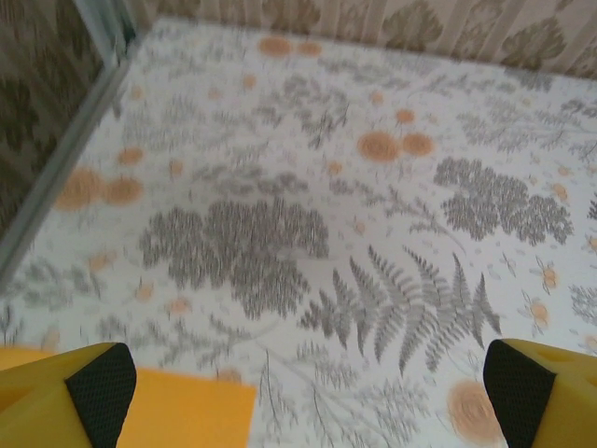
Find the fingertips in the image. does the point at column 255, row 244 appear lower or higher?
higher
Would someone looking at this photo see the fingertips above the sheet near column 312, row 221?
no
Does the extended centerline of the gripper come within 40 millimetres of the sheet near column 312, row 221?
no
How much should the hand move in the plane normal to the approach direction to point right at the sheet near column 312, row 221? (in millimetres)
right 6 millimetres / down 64 millimetres
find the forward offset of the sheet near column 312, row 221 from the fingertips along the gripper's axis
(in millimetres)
217 millimetres
